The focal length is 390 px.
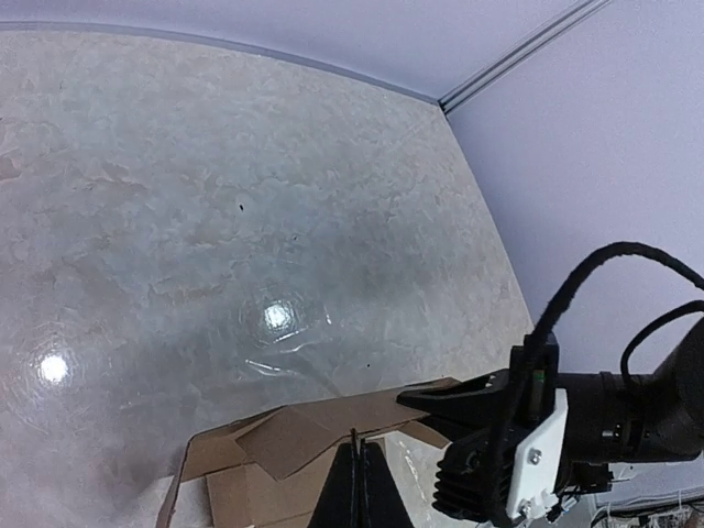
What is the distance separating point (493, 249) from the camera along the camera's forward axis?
0.694 m

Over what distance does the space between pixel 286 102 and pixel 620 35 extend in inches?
25.98

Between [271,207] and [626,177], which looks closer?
[271,207]

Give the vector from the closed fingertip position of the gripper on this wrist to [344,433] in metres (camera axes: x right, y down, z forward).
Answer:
(-0.006, 0.036, 0.092)

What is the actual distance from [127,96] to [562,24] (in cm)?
78.9

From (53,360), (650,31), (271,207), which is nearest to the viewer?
(53,360)

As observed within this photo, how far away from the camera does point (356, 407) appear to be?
0.734 ft

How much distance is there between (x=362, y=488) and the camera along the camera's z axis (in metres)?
0.071

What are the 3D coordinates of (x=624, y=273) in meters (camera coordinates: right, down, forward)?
(0.517, 0.017, 0.618)

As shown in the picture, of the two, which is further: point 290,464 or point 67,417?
point 67,417

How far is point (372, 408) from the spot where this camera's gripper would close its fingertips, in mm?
138

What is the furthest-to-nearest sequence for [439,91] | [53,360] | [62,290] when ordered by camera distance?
[439,91], [62,290], [53,360]

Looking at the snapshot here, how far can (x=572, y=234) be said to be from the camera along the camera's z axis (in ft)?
2.271

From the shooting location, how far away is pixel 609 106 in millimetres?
594

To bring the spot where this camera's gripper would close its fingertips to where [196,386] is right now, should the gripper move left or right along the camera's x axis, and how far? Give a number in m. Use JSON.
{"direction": "left", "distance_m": 0.128}

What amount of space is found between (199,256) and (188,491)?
0.201 m

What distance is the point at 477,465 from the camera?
5.18 inches

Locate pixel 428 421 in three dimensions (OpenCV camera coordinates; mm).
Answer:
(47, 98, 226)

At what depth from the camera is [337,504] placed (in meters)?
0.065

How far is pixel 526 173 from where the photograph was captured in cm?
75.1

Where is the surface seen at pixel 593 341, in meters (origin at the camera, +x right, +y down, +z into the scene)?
(0.485, 0.155, 0.673)

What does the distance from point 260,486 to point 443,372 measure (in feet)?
0.933

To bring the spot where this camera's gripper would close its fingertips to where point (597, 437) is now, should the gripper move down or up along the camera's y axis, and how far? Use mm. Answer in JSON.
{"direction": "down", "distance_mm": 44}

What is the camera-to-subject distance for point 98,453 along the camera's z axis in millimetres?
216

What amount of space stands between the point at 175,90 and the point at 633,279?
79.8 cm

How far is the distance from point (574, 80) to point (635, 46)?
154mm
